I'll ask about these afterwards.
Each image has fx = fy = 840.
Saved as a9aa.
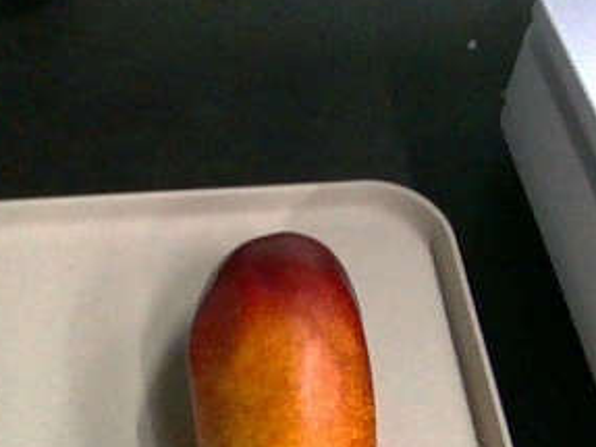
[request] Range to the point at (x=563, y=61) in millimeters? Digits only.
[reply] 307
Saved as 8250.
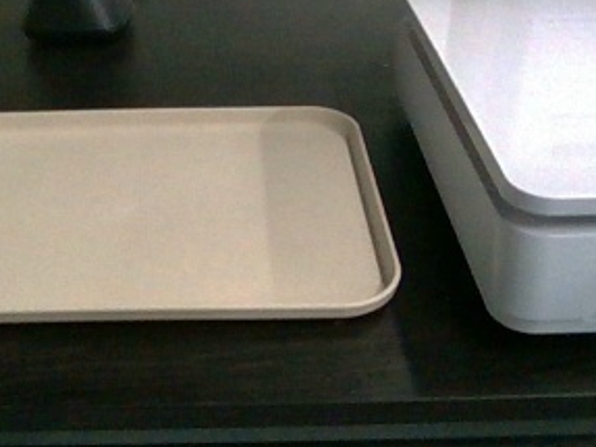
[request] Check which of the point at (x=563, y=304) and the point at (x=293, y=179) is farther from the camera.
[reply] point at (x=293, y=179)
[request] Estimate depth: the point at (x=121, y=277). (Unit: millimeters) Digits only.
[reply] 450
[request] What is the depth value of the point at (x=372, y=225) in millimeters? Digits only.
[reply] 488
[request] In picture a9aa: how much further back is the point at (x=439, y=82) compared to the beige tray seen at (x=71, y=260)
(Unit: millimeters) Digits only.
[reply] 73
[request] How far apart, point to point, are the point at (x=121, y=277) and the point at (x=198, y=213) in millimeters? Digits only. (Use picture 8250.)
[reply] 72
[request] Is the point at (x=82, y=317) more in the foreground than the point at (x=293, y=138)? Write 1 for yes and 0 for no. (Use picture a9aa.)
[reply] 1
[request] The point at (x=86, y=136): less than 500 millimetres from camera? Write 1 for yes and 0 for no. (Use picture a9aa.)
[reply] 1
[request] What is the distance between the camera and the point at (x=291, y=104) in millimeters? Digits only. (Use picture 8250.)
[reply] 622
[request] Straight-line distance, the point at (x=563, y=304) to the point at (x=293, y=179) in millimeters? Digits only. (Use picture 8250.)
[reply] 201
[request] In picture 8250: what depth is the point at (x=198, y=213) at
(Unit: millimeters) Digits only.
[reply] 501
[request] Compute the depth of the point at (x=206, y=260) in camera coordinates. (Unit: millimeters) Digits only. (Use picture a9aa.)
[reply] 351
